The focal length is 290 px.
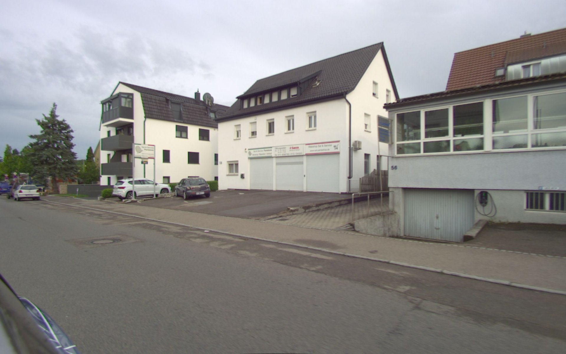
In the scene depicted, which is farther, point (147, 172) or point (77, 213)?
point (147, 172)

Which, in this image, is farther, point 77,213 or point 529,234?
point 77,213

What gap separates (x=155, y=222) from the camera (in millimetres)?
11994

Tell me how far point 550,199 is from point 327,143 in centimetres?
1304

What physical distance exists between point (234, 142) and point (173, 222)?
16760 mm

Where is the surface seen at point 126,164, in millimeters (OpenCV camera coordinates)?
(-16132, -1173, 31206)

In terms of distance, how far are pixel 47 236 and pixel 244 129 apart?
64.0ft

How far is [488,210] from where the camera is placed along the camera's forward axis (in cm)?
1062

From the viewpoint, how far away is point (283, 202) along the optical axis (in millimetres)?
16870

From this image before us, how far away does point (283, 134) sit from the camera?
23.8 metres

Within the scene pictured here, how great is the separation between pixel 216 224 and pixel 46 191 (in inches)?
1736

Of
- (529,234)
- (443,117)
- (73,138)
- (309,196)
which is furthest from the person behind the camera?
(73,138)

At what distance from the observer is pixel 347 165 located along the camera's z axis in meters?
20.3

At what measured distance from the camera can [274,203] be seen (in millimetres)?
16639

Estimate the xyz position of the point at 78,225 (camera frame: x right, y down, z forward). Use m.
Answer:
(-7.56, 1.81, 11.10)

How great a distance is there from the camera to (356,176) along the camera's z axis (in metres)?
21.3

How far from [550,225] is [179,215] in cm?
1416

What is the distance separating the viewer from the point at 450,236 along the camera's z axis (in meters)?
11.7

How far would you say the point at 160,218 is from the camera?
13.0 m

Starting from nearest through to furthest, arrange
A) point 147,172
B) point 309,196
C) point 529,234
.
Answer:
point 529,234, point 309,196, point 147,172

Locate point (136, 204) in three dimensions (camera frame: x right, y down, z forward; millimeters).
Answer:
(-9610, 1884, 19813)

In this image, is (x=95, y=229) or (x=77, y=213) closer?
(x=95, y=229)

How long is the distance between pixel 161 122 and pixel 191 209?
62.0ft
